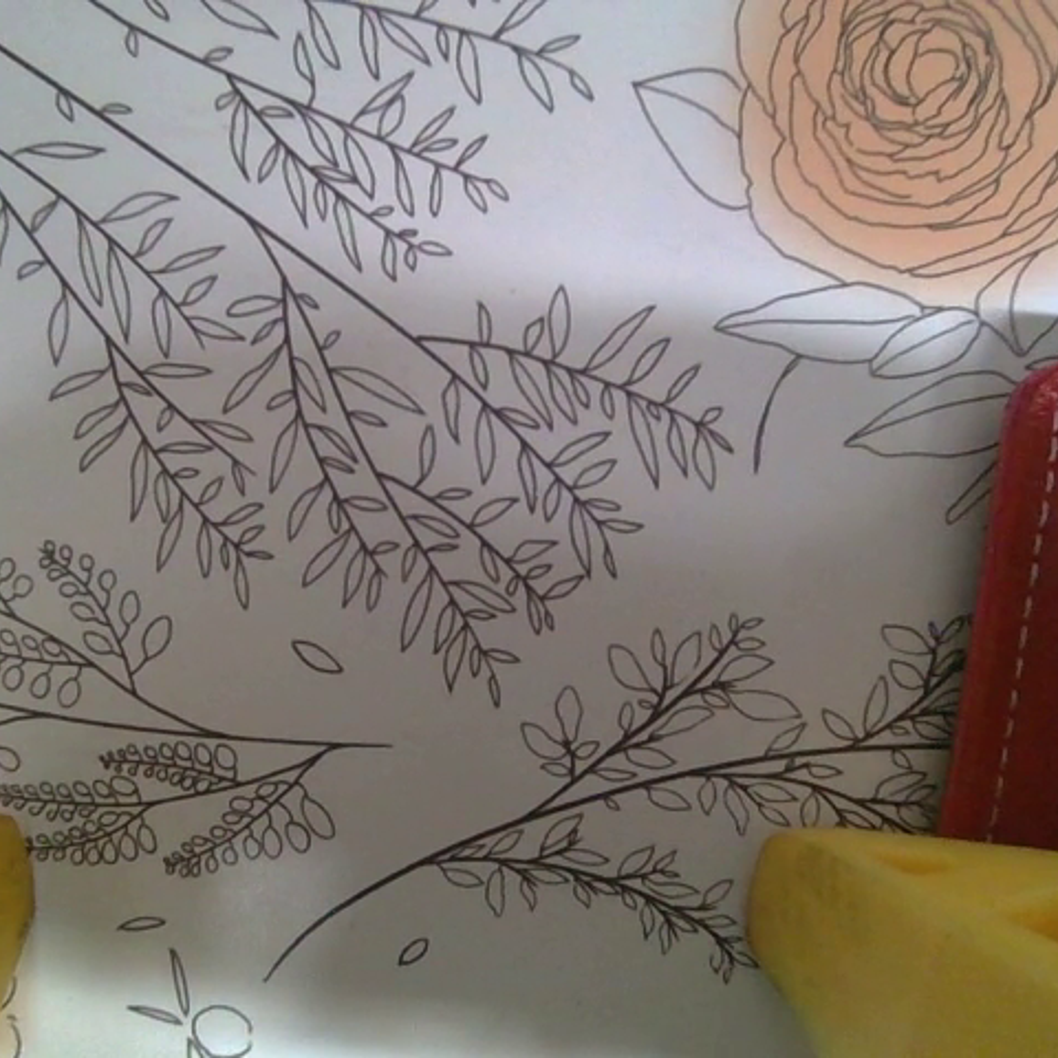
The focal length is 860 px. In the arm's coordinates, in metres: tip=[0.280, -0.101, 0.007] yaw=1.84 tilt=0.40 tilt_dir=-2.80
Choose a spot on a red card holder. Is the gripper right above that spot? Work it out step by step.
Red card holder: pixel (1054, 618)
Spot straight below the gripper: (453, 844)
Error right in the picture ≈ 0.056 m
Error up in the picture ≈ 0.026 m
Picture right, in the arm's axes = (cos(yaw), sin(yaw)) = (cos(1.84), sin(1.84)) = (-0.266, 0.964)
Picture up, in the arm's axes = (-sin(yaw), cos(yaw)) = (-0.964, -0.266)
Move = error right × picture right + error up × picture up = 0.056 × (-0.266, 0.964) + 0.026 × (-0.964, -0.266) = (-0.040, 0.047) m
Target = tip + move = (0.280, -0.101) + (-0.040, 0.047) = (0.240, -0.054) m
Distance to move = √((-0.040)² + 0.047²) = 0.062 m
Lined up (within 0.02 m)? 0.062 ≥ 0.02, so no
